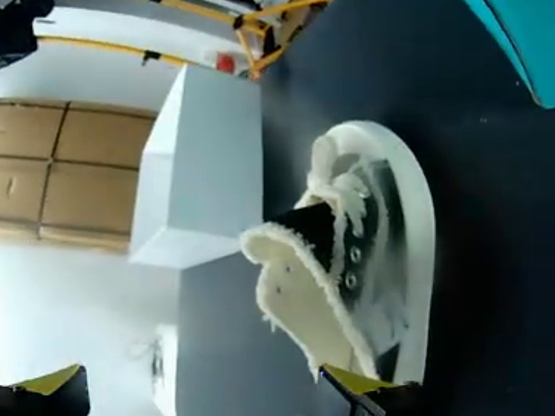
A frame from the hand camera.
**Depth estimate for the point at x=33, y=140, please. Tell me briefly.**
Looks like 123.7 centimeters.

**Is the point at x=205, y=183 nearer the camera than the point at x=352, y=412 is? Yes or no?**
No.

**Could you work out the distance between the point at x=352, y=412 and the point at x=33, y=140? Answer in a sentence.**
It comes to 176.8 centimeters.

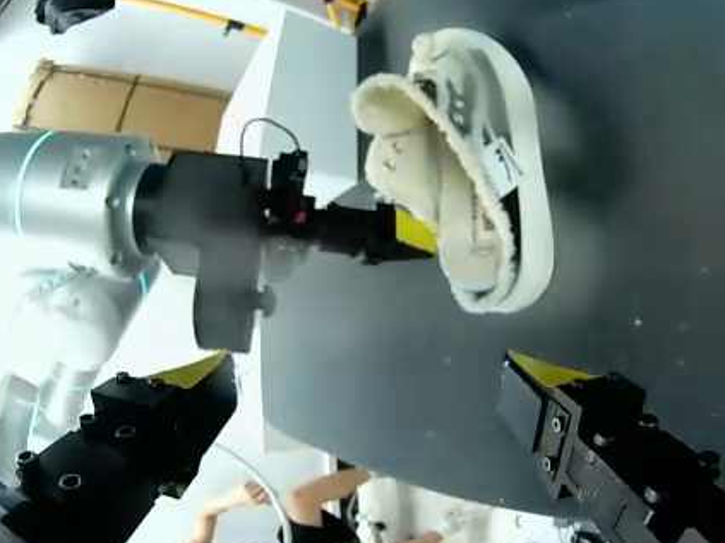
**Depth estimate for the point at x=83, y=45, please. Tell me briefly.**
Looks like 119.0 centimeters.

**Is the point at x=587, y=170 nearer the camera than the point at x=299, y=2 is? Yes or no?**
Yes.

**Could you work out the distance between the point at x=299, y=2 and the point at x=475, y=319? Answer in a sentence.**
It comes to 227.0 centimeters.

